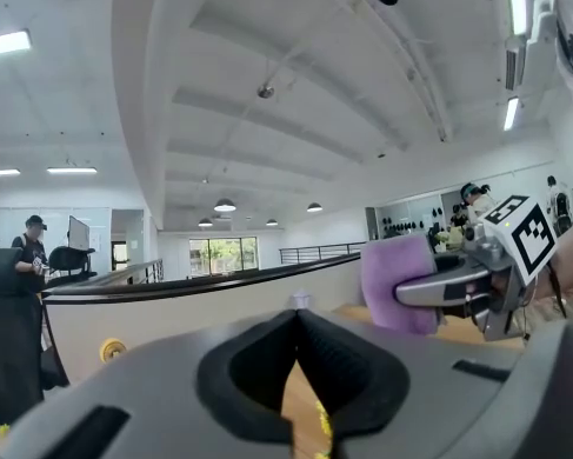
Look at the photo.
Q: What depth would a depth sensor at the camera report for the surface at (347, 181) in m?
A: Approximately 5.59 meters.
Q: What depth would a depth sensor at the camera report for the surface at (337, 113) in m?
A: Approximately 3.03 meters.
Q: What depth would a depth sensor at the camera report for the cloth located at (384, 266) in m?
A: Approximately 0.20 meters.
Q: What depth would a depth sensor at the camera report for the surface at (275, 58) in m?
A: Approximately 1.71 meters.
Q: What depth would a depth sensor at the camera report for the surface at (350, 92) in m?
A: Approximately 2.48 meters.
Q: What depth would a depth sensor at the camera report for the surface at (259, 94) in m?
A: Approximately 1.72 meters.
Q: camera to the surface at (282, 155) distance pls
[m]
A: Approximately 4.42 meters.
